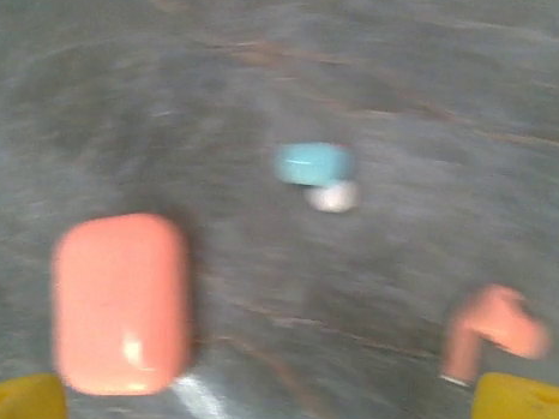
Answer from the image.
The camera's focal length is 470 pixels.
- To tow the light teal earbud at (313, 163) over to the coral-red earbud at (491, 331), which way should the robot drag it, left or right?
- Right
- Copying the photo's arrangement of the coral-red earbud at (491, 331) and the light teal earbud at (313, 163) onto a shelf, which side would the coral-red earbud at (491, 331) occupy, right or left?
- Right
- For someone being photographed and looking back at this camera, is the coral-red charging case at (121, 301) on their right or left?
- Right
